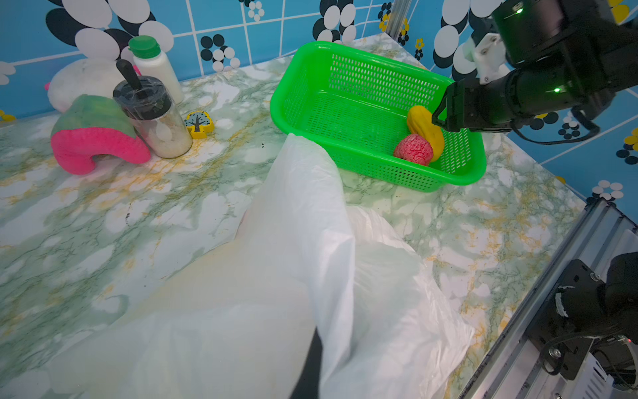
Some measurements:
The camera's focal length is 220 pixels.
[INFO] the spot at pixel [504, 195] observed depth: 47.9 cm
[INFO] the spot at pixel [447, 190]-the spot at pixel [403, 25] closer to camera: the spot at pixel [447, 190]
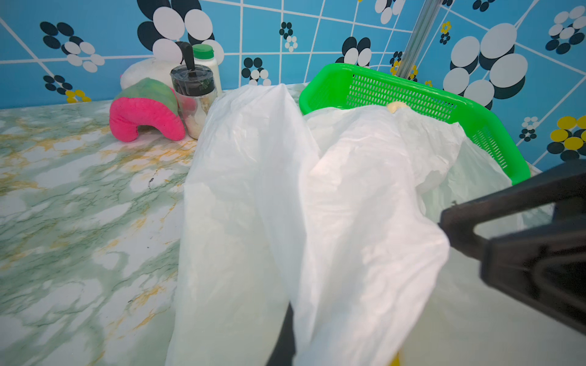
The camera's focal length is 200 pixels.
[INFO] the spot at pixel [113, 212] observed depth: 27.9 cm
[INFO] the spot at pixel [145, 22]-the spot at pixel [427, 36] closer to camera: the spot at pixel [145, 22]
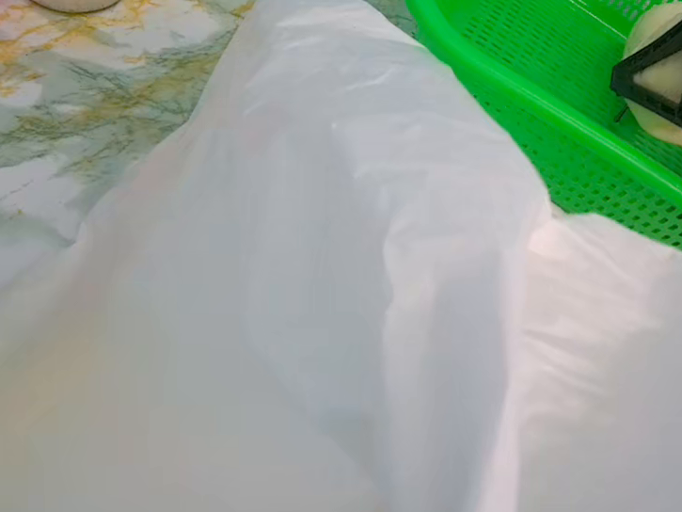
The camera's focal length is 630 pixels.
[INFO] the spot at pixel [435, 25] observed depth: 31.9 cm
